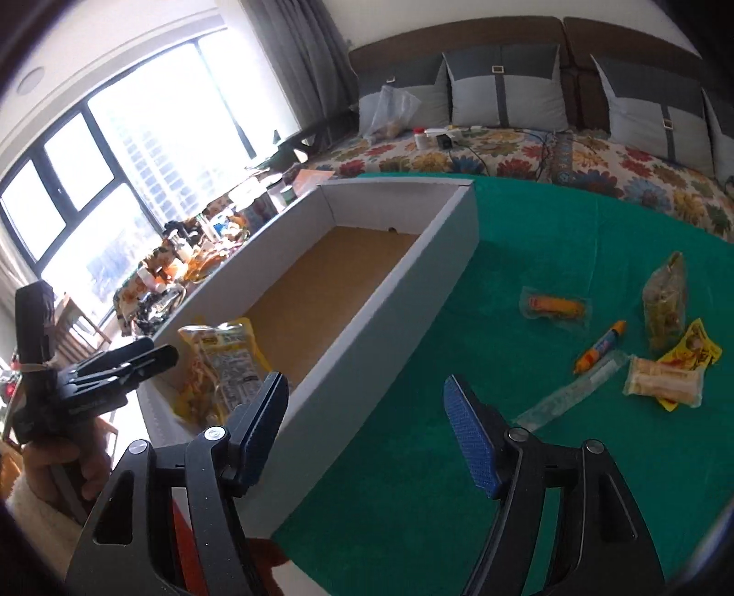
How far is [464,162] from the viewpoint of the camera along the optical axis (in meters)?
0.800

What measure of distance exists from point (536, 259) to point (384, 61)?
61.55 inches

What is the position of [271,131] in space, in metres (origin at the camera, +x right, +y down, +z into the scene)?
(-0.661, -1.246, 1.691)

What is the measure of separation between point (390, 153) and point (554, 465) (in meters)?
1.194

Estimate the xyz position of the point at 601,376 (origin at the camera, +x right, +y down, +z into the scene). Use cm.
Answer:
(22.7, 6.9, 19.1)

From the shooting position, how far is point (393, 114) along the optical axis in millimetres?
1173

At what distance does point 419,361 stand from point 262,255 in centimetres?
32.4

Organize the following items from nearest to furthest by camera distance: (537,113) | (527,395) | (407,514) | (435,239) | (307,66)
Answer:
1. (407,514)
2. (527,395)
3. (435,239)
4. (537,113)
5. (307,66)

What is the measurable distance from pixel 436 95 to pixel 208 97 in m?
2.033

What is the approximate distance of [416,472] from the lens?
219 mm

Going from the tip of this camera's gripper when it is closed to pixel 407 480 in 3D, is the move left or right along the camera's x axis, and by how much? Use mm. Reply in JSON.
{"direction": "right", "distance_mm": 39}

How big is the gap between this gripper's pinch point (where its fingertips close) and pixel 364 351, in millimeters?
111

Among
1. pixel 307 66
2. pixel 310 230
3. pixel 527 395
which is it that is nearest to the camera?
pixel 527 395

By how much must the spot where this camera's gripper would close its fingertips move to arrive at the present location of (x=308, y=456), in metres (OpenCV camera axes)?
(-0.049, 0.098, 0.090)

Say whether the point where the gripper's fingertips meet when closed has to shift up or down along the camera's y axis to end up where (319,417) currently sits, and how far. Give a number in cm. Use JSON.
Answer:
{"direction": "down", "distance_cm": 5.7}

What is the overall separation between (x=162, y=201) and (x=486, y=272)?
2992 millimetres

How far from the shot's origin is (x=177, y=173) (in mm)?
2144

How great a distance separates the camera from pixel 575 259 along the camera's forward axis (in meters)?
0.310

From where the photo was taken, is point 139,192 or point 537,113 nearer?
point 537,113

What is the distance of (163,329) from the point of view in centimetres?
35.8

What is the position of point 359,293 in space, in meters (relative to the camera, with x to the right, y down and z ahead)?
(-0.005, -0.015, 0.405)

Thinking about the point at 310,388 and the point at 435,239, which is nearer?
the point at 310,388

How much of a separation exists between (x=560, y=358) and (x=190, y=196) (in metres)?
3.088

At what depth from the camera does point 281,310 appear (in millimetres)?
438

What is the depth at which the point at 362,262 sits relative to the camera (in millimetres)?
453

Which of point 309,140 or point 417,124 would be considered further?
point 309,140

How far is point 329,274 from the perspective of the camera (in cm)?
46.1
